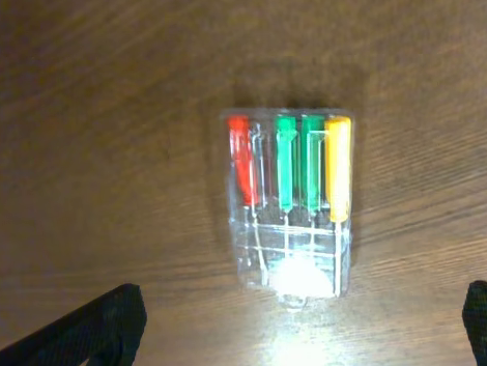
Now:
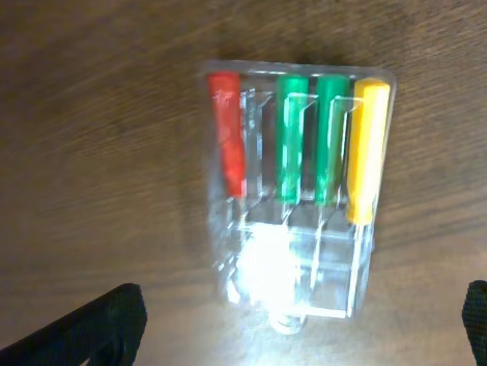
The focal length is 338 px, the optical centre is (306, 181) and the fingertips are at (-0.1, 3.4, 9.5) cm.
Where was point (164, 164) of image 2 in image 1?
[198, 182]
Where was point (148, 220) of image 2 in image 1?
[187, 225]
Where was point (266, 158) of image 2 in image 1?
[267, 176]
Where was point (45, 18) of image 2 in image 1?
[120, 84]
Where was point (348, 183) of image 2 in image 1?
[326, 192]
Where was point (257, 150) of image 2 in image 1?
[261, 171]
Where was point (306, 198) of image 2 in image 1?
[297, 205]
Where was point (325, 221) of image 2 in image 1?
[313, 221]
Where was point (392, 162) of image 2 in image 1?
[363, 175]
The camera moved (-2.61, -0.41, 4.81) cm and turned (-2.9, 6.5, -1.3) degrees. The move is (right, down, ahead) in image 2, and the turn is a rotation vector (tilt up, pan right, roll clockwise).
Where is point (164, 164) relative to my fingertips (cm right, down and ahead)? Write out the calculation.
Same point in image 1: (198, 182)
Lens distortion: small
Corrected for the turn = (198, 182) rotated by (2.9, -6.5, 1.3) degrees = (154, 162)
Parallax in x = 154 - 164 = -10 px
Pixels from centre = 154 - 306 = -152 px
Depth = (focal length * move right - pixels from centre * move ahead) / parallax = (338 * (-2.61) - (-152) * 4.81) / (-10) = (-882.18 - (-731.12)) / (-10) = -151.06 / (-10) = 15.1 cm
Right of the camera = (x - centre x) * depth / focal length = (164 - 306) * 15.1 / 338 = -6.3 cm
Down from the camera = (y - centre y) * depth / focal length = (164 - 181) * 15.1 / 338 = -0.8 cm
From the fingertips = (right, down, depth) - fingertips = (-6.3, -0.8, 15.1) - (-0.1, 3.4, 9.5) = (-6.2, -4.2, 5.6) cm
Would closing now pinch that exact spot? no
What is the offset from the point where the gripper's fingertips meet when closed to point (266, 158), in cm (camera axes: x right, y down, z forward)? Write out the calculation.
Same point in image 1: (267, 176)
Lens distortion: small
Corrected for the turn = (267, 176) rotated by (2.9, -6.5, 1.3) degrees = (228, 157)
Parallax in x = 228 - 266 = -38 px
Pixels from centre = 228 - 306 = -78 px
Depth = (focal length * move right - pixels from centre * move ahead) / parallax = (338 * (-2.61) - (-78) * 4.81) / (-38) = (-882.18 - (-375.18)) / (-38) = -507 / (-38) = 13.3 cm
Right of the camera = (x - centre x) * depth / focal length = (266 - 306) * 13.3 / 338 = -1.6 cm
Down from the camera = (y - centre y) * depth / focal length = (158 - 181) * 13.3 / 338 = -0.9 cm
From the fingertips = (right, down, depth) - fingertips = (-1.6, -0.9, 13.3) - (-0.1, 3.4, 9.5) = (-1.5, -4.3, 3.8) cm
Would closing now pinch that exact spot? no
